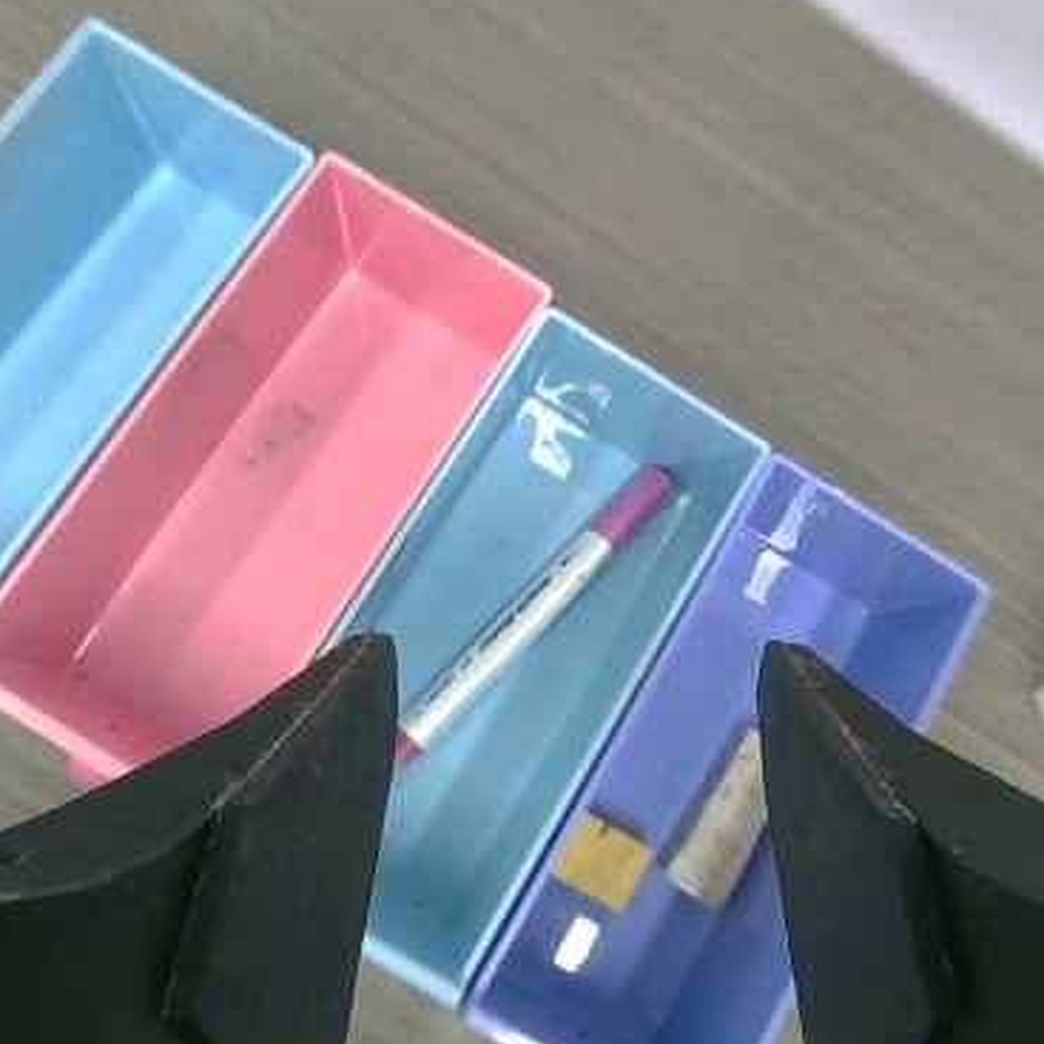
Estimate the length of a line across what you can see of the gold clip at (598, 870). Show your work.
Real size ≈ 2.2 cm
Endpoints: (586, 893), (622, 829)
Apparent size = √((622 − 586)² + (893 − 829)²) = 73 px
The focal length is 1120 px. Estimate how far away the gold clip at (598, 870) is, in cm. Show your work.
Distance = focal length × real size ÷ apparent size = 1120 × 2.2 ÷ 73 = 33.8 cm
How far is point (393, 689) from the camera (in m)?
0.14
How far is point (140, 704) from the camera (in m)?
0.34
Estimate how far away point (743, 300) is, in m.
0.40
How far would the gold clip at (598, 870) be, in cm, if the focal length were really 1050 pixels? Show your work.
Distance = focal length × real size ÷ apparent size = 1050 × 2.2 ÷ 73 = 31.6 cm
